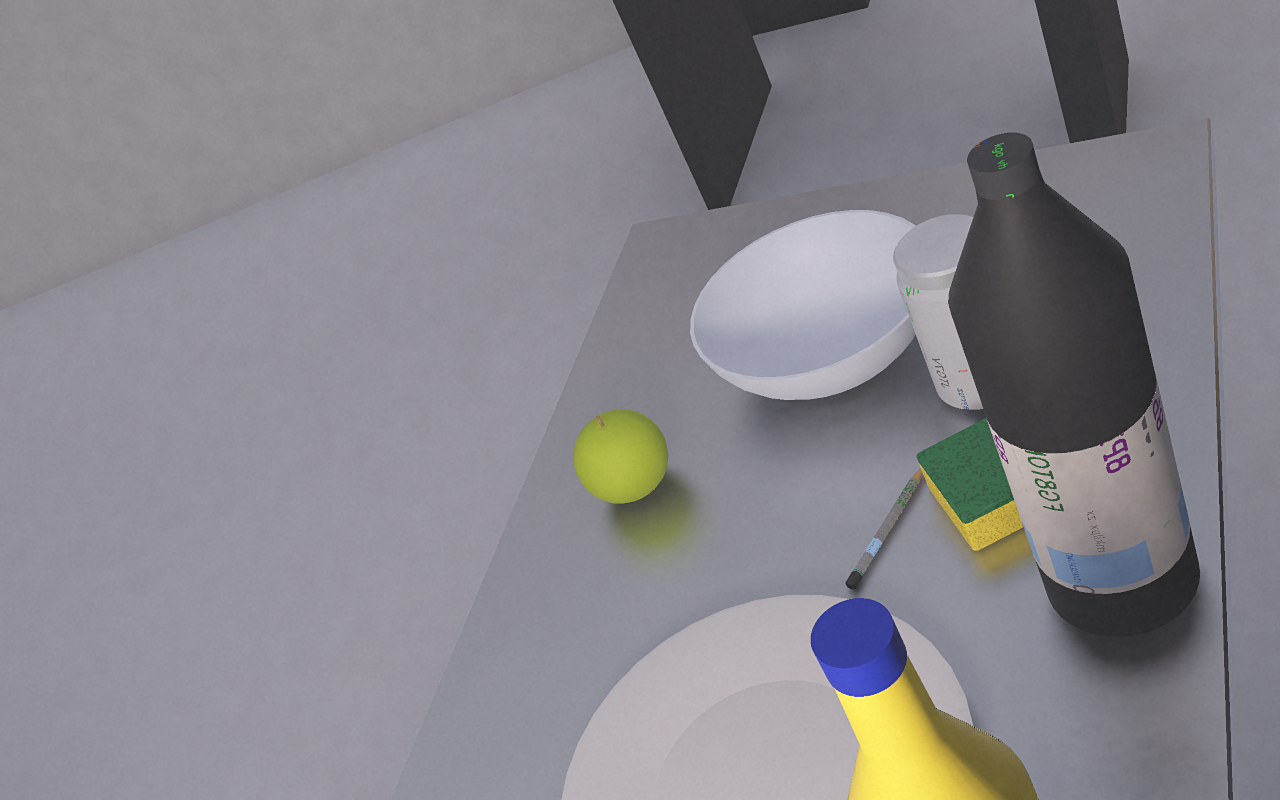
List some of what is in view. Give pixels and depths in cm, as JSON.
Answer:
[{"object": "bowl", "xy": [807, 307], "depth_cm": 111.0}]

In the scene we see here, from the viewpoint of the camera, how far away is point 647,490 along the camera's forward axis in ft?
3.323

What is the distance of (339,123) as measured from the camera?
3.176 metres

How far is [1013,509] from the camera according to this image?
33.75 inches

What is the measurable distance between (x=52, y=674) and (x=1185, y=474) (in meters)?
1.939

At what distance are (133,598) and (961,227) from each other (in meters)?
1.808

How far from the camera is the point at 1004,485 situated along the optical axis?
33.76 inches

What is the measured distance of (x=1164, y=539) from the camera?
74.3 cm

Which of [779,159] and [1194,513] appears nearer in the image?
[1194,513]

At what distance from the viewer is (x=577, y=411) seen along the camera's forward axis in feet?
3.765

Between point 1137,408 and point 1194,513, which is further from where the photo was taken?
point 1194,513

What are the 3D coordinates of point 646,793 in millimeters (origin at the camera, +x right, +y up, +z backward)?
(4, -239, -832)

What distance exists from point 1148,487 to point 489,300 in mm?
1915

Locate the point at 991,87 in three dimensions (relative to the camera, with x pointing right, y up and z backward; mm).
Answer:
(610, 542, -2381)

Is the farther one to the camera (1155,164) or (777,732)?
(1155,164)

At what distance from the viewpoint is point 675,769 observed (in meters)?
0.838

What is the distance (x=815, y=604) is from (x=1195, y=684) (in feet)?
0.748

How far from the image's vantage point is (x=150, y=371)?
2879 millimetres
